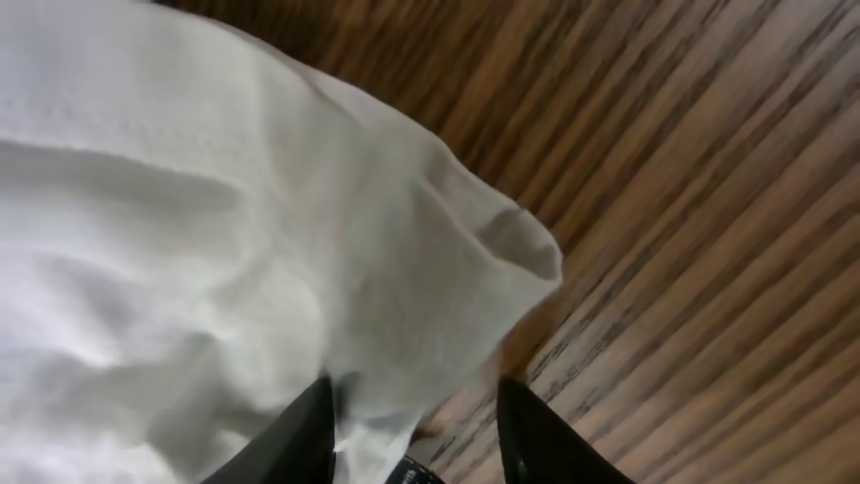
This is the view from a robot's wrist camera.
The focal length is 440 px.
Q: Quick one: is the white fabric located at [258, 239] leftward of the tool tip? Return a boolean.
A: True
